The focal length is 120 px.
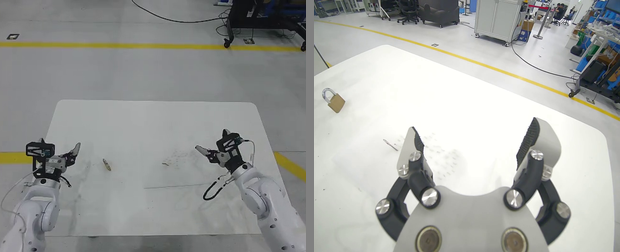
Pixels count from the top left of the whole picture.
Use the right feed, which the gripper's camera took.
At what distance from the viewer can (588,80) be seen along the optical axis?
5.233 feet

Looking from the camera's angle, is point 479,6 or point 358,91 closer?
point 358,91

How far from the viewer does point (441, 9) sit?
9.454 ft

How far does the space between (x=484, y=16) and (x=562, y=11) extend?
205.35 inches

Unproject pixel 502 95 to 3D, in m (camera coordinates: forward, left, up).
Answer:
(0.378, -0.107, 0.083)

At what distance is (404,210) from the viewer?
68 mm

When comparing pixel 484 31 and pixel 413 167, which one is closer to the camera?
pixel 413 167

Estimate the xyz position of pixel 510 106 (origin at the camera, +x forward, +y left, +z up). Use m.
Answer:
(0.346, -0.123, 0.041)

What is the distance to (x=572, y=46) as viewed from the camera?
3093 mm

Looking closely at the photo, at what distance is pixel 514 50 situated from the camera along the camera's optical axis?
8.693ft

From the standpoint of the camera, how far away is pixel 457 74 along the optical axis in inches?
17.11

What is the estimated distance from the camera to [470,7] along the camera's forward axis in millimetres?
4784

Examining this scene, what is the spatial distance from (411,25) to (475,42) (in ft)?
7.31

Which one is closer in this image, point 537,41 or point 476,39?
point 476,39

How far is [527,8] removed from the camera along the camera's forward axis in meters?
2.52

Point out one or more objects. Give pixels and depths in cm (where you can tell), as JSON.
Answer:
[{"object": "table", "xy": [457, 95], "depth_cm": 36.1}, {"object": "padlock", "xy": [335, 101]}, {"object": "key", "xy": [390, 145], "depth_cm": 24.2}]

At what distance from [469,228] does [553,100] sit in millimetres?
1938

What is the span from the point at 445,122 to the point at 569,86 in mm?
2376
